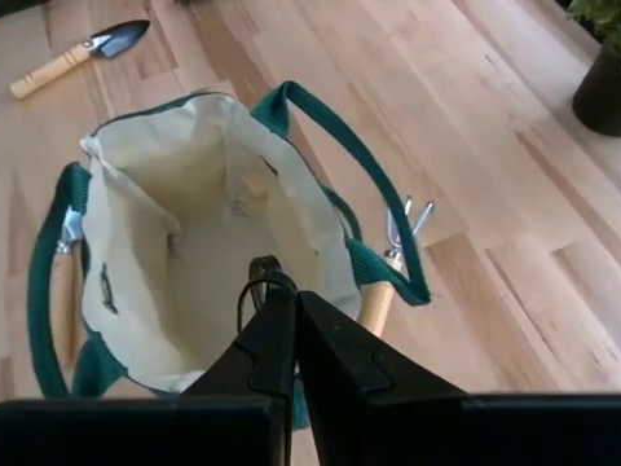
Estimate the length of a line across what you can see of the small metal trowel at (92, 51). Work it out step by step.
Actual span ≈ 17.4 cm
Endpoints: (12, 92), (149, 23)
Span in the image = √((149 - 12)² + (92 - 23)²) = 153 px
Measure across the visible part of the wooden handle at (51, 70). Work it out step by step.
Actual span ≈ 9.2 cm
Endpoints: (14, 92), (86, 50)
Span in the image = √((86 - 14)² + (92 - 50)²) = 83 px
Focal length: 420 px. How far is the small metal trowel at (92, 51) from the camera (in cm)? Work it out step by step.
Depth = focal length × actual span / span in the image = 420 × 17.4 / 153 = 47.8 cm
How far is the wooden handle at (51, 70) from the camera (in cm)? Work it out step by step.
Depth = focal length × actual span / span in the image = 420 × 9.2 / 83 = 46.6 cm
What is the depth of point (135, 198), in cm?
29.5
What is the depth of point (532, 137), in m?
0.389
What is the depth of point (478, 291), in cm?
33.6
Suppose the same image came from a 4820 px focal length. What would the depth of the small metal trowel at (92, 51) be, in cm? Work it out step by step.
Depth = focal length × actual span / span in the image = 4820 × 17.4 / 153 = 548.2 cm
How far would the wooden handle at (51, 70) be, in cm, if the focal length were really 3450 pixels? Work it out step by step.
Depth = focal length × actual span / span in the image = 3450 × 9.2 / 83 = 382.4 cm
